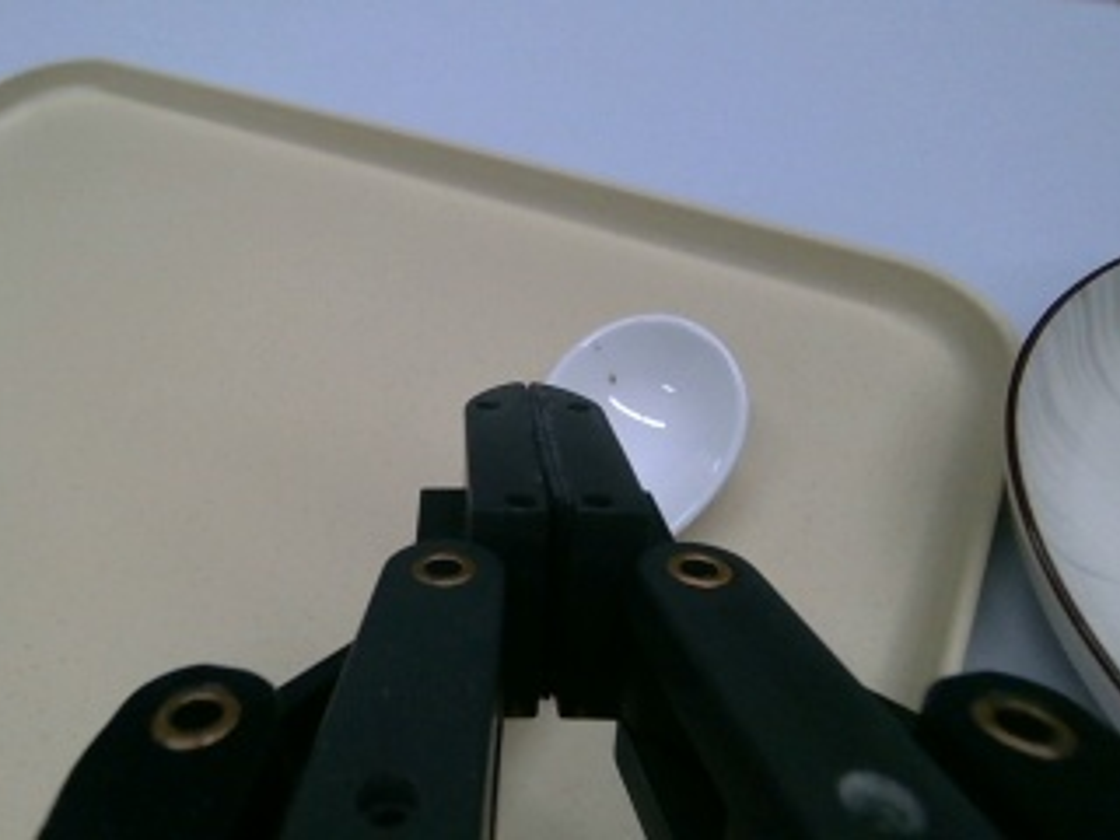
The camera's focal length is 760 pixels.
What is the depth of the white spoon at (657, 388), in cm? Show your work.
Physical span ≈ 4.4 cm
Endpoints: (607, 328), (726, 470)
Span in the image = √((726 - 607)² + (470 - 328)²) = 185 px
Distance = focal length · physical span / span in the image = 760 · 4.4 / 185 = 18.1 cm
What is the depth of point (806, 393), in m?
0.182
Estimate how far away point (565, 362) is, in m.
0.182
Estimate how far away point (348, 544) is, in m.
0.167
